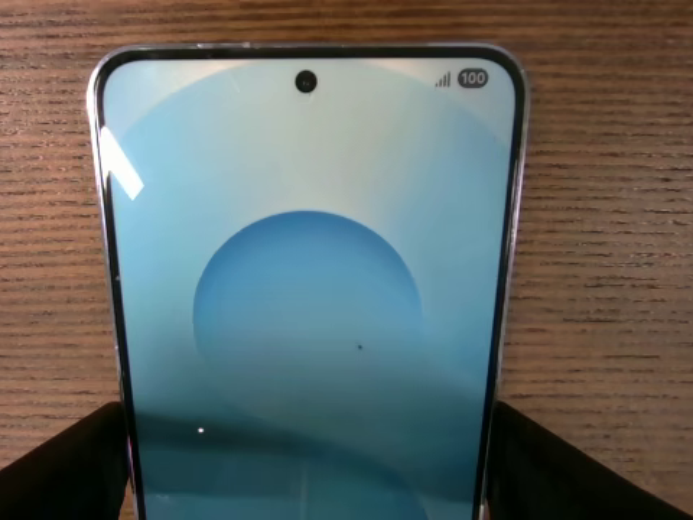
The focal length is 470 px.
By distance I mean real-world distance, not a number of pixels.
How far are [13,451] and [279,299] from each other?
2.79 inches

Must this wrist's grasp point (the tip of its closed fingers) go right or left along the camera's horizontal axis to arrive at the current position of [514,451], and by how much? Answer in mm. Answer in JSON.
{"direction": "right", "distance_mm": 38}

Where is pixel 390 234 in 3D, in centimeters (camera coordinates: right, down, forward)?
(0.7, -0.4, 8.0)

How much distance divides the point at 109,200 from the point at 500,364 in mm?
81

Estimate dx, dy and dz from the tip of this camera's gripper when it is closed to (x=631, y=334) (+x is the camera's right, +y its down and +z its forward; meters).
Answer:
(0.066, -0.019, 0.004)

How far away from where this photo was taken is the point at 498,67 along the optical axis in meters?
0.076

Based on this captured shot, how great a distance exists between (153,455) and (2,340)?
3.9cm

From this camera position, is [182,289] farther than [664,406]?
No

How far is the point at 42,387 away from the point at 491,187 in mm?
96

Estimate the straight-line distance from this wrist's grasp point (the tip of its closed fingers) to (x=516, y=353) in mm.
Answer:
45

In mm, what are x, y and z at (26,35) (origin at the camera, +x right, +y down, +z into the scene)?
(-56, -39, 77)

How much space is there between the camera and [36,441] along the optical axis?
0.095 metres

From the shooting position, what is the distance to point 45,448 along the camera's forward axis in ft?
0.222

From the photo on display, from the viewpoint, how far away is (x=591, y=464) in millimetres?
70

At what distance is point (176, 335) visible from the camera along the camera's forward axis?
0.270 ft

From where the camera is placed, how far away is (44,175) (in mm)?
83

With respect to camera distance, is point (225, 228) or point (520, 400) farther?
point (520, 400)

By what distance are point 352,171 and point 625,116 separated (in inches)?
2.04

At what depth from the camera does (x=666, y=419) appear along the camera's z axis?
0.104 meters

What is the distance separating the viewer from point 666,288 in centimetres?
9.7

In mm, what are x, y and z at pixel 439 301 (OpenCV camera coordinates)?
(16, 7, 84)

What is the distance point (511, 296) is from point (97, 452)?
8.2cm

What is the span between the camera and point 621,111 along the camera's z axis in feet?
0.289

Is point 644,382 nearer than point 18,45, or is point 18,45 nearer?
point 18,45
